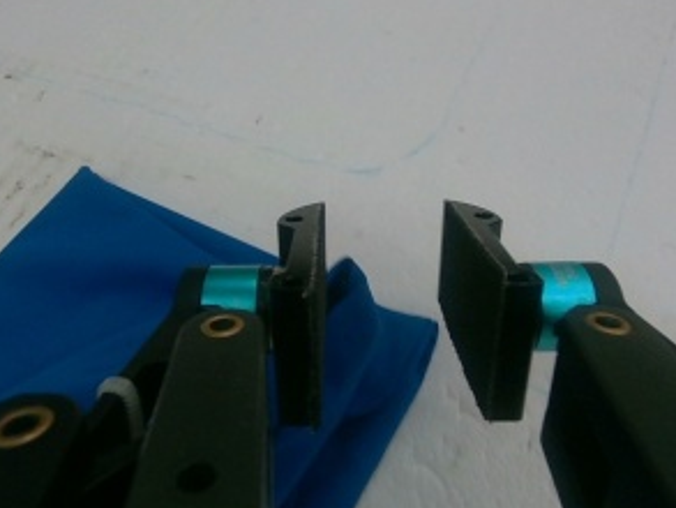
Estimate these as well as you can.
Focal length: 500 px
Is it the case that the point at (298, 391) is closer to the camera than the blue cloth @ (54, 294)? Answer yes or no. yes
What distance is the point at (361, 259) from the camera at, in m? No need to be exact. 0.18 meters
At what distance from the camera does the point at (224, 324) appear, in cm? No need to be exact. 7 centimeters
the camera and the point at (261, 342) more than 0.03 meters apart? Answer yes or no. yes
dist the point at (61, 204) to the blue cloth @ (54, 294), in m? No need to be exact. 0.04 meters
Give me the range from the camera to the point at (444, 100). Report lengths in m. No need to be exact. 0.21 meters
